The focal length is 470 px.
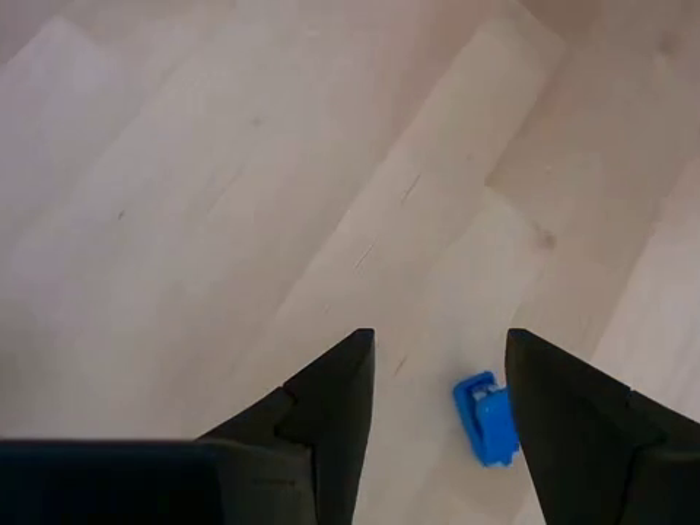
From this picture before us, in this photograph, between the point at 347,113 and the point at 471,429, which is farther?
the point at 347,113

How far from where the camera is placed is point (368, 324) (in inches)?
8.21

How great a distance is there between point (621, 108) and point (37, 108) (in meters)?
0.281

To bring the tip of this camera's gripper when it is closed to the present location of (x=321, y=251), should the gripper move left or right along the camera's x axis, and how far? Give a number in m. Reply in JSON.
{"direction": "left", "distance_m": 0.033}

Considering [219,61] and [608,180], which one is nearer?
[219,61]

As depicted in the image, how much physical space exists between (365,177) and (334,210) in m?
0.022

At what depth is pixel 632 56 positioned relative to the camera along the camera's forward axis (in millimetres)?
258

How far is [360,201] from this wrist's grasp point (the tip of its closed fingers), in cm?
11.8

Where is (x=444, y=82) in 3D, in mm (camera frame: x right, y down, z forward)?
(47, -89, 231)

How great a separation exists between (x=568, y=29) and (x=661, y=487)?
0.268m

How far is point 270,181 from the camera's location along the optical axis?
20.9 cm

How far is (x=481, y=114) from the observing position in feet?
0.765

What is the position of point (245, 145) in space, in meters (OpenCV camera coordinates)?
(-0.044, -0.051, 0.209)

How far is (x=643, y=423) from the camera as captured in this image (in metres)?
0.060

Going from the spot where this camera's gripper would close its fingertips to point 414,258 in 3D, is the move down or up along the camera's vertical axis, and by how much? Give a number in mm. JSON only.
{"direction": "up", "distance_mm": 22}

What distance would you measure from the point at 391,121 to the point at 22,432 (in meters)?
0.193

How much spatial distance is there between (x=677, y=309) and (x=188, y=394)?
0.815 feet

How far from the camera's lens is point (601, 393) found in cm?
6.9

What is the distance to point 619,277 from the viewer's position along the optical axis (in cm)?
23.6

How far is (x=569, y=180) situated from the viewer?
0.238 meters

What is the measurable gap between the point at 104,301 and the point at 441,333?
0.139 meters

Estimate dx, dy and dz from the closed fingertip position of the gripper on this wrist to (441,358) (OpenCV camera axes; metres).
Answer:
(0.021, 0.023, 0.105)

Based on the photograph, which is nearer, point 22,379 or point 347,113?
point 22,379

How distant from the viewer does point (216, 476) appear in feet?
0.118

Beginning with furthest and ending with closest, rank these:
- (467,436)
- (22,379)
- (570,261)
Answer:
(570,261) → (467,436) → (22,379)

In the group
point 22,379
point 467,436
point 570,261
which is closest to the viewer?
point 22,379

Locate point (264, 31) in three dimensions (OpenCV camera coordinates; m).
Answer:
(-0.038, -0.104, 0.217)
